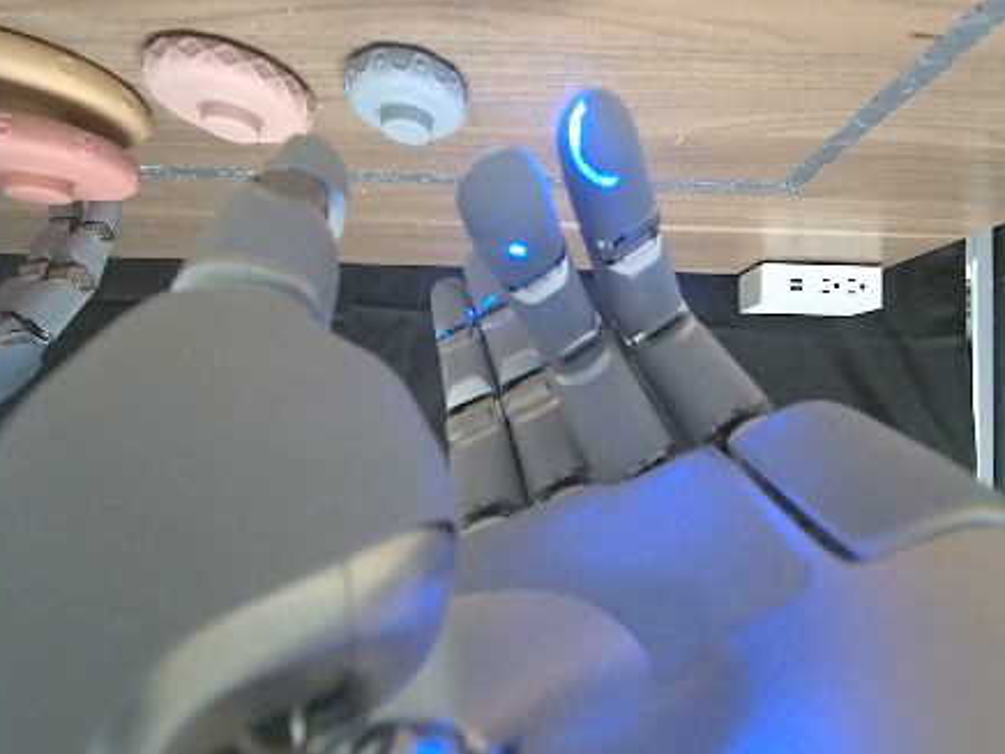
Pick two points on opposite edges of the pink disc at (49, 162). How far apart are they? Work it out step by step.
Actual size ≈ 4.2 cm
Edge pixels: (39, 203), (59, 122)
Size in the image = √((59 - 39)² + (203 - 122)²) = 83 px
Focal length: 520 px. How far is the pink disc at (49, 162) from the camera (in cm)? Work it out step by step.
Depth = focal length · actual size / size in the image = 520 · 4.2 / 83 = 26.3 cm
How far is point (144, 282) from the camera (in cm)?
62.7
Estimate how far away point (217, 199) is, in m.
0.43
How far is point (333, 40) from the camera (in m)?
0.24
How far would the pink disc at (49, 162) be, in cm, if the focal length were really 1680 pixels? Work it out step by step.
Depth = focal length · actual size / size in the image = 1680 · 4.2 / 83 = 85.0 cm
